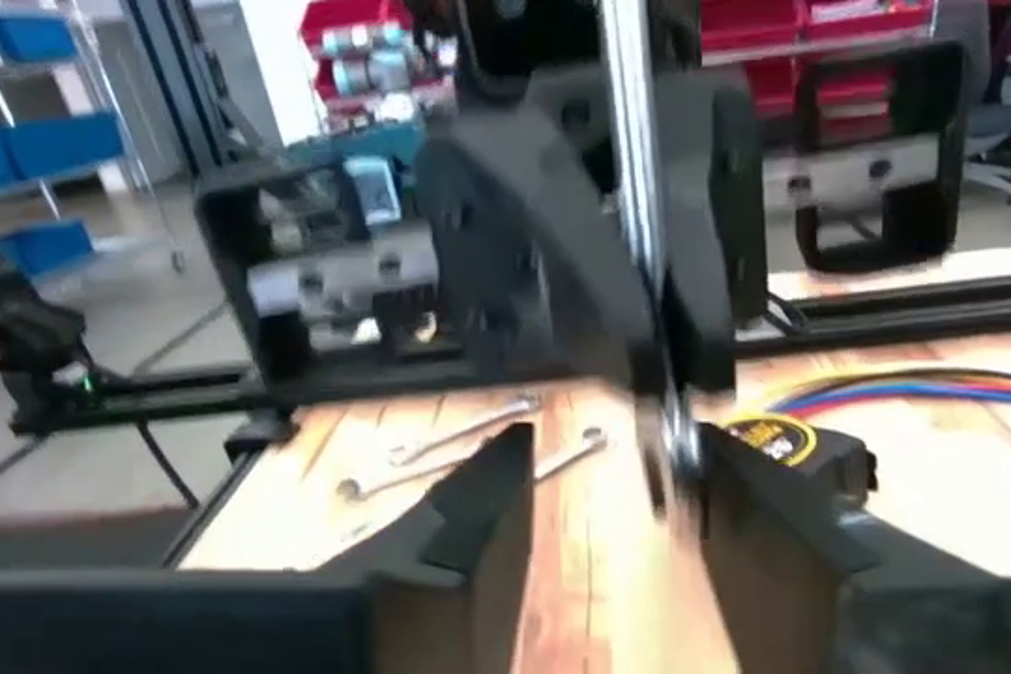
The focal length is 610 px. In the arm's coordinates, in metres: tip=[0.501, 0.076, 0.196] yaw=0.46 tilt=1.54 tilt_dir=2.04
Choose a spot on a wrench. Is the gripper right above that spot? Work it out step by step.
Wrench: at (405, 452)
Going straight down, the gripper lands at: (613, 442)
Gap right in the picture ≈ -0.154 m
Gap up in the picture ≈ 0.295 m
Picture right, in the arm's axes = (cos(yaw), sin(yaw)) = (cos(0.46), sin(0.46)) = (0.896, 0.444)
Picture up, in the arm's axes = (-sin(yaw), cos(yaw)) = (-0.444, 0.896)
Move = gap right × picture right + gap up × picture up = -0.154 × (0.896, 0.444) + 0.295 × (-0.444, 0.896) = (-0.269, 0.196) m
New position = tip + move = (0.501, 0.076) + (-0.269, 0.196) = (0.232, 0.272) m
Distance to move = √((-0.269)² + 0.196²) = 0.333 m
Lined up (within 0.02 m)? 0.333 ≥ 0.02, so no
